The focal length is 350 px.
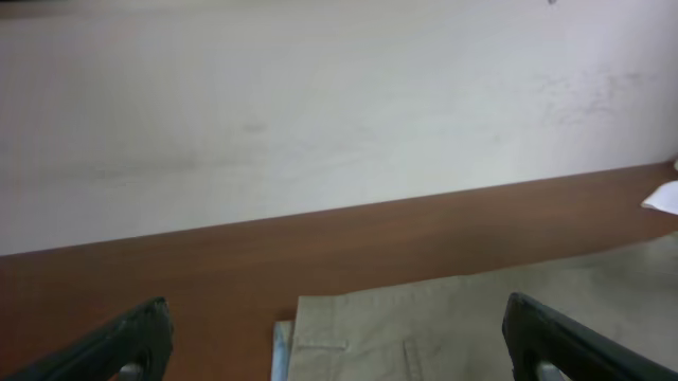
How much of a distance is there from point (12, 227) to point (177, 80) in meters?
0.389

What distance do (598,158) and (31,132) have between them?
1.043 meters

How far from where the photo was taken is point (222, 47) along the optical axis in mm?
535

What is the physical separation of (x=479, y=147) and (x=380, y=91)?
8.94 inches

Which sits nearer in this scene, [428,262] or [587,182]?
[428,262]

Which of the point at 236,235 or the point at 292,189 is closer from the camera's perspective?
the point at 236,235

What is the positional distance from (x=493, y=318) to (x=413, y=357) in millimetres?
103

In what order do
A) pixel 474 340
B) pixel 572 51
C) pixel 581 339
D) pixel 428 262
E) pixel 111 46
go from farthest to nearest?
pixel 572 51, pixel 111 46, pixel 428 262, pixel 474 340, pixel 581 339

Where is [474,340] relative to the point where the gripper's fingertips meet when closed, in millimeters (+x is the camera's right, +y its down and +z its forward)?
(134, 115, 246)

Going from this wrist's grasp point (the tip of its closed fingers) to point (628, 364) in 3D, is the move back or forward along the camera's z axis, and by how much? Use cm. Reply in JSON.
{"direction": "back", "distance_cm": 3.7}

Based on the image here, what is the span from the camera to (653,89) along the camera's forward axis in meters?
0.676

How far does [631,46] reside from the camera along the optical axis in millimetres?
638

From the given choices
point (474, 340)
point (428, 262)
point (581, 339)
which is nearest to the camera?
point (581, 339)

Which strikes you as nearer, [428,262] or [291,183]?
[428,262]

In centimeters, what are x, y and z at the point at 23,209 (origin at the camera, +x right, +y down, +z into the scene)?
(-53.8, 3.0, 57.7)

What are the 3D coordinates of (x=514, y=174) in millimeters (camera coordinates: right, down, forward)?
(352, -35, 695)

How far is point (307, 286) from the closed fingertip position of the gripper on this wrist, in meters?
0.362

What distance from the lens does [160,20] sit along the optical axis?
1.672 feet

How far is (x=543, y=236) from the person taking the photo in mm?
506

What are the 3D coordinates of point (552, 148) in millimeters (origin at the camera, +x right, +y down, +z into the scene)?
(426, -86, 688)

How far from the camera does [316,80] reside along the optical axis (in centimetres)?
57.4

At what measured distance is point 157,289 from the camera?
46.5 centimetres

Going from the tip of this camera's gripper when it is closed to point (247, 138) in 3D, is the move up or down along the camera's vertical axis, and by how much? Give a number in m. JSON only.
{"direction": "up", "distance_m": 0.125}

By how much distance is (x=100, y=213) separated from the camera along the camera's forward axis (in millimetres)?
598

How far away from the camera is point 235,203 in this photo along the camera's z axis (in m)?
0.628

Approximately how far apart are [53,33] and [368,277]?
0.571 meters

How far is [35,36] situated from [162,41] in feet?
0.567
